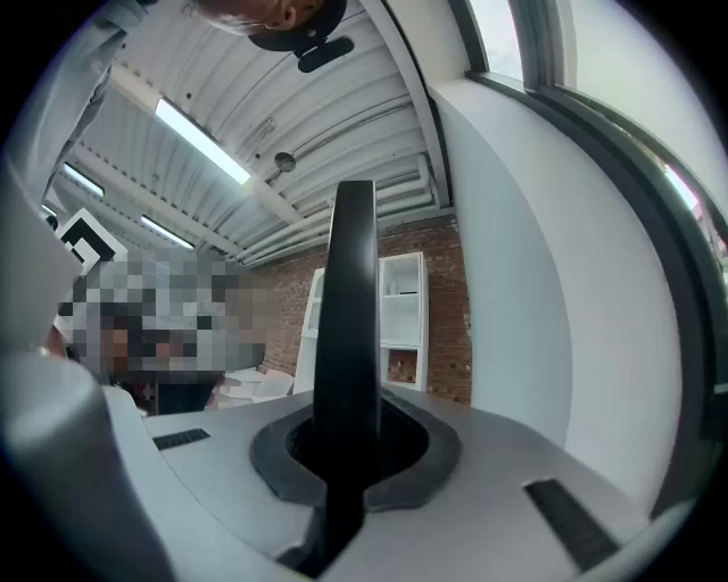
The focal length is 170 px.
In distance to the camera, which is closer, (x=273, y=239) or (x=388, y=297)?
(x=388, y=297)

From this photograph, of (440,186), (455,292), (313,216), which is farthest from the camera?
(313,216)

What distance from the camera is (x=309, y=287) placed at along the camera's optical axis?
6.618 feet

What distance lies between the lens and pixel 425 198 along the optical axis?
1360mm

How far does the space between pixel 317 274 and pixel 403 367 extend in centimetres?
108.6

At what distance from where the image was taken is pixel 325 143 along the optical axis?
131.1 centimetres

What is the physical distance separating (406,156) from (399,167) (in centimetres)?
13.6

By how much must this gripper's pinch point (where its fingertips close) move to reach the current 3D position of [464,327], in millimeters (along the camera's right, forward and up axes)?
(726, 1023, -203)

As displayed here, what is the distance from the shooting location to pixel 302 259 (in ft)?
7.60

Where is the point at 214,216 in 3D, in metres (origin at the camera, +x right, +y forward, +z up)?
(-2.524, 2.187, 1.276)

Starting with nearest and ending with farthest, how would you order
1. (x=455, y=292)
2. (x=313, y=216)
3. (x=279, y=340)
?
(x=455, y=292) → (x=313, y=216) → (x=279, y=340)

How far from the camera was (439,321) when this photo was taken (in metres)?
1.23

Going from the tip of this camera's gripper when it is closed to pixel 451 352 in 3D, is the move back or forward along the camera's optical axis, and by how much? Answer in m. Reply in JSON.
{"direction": "forward", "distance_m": 1.006}

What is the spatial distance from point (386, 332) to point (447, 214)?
1307 millimetres

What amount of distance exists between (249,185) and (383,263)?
179.4 cm

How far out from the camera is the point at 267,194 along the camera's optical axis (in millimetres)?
1714

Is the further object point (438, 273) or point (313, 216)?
point (313, 216)

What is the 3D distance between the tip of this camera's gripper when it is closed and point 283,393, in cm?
157.5

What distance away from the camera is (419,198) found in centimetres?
137.8

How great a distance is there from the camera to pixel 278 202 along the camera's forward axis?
6.035 ft

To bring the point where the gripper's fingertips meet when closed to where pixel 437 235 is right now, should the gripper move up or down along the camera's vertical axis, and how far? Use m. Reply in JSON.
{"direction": "up", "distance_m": 0.586}

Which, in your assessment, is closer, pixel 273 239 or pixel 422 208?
pixel 422 208

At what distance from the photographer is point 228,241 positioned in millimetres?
2793

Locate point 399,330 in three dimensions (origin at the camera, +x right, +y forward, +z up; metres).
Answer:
(0.264, 1.279, -0.288)

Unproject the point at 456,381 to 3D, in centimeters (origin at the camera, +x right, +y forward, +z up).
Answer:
(62.7, 102.1, -61.0)

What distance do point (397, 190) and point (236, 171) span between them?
152.2 centimetres

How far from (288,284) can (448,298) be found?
1980mm
